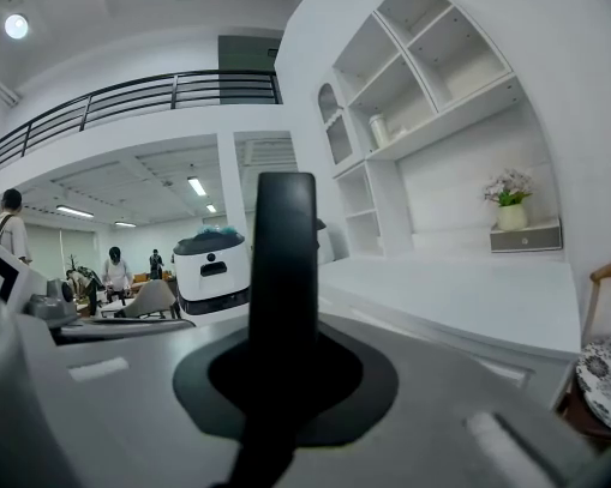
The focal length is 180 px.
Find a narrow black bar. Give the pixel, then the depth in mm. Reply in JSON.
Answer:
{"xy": [285, 241], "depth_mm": 79}

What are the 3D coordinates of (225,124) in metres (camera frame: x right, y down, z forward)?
(-0.987, -1.467, 1.810)

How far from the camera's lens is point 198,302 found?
100.5 cm

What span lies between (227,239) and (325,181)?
1.052m

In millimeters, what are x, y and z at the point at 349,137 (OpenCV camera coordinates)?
(238, -547, 829)

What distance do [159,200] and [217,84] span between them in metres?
3.356

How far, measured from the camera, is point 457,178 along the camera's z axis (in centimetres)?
63.3

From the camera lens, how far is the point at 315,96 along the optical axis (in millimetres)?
976

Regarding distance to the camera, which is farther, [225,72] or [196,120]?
[225,72]

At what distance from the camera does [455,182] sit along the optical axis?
2.131 feet

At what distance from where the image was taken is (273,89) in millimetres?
2167

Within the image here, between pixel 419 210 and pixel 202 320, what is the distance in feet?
4.546

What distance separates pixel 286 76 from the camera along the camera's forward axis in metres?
1.814

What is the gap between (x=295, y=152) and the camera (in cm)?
213.9

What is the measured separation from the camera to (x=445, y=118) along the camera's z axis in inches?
17.50

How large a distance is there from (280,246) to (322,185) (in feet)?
5.790

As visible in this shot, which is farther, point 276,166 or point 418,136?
point 276,166

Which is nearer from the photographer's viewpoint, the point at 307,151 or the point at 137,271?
the point at 307,151
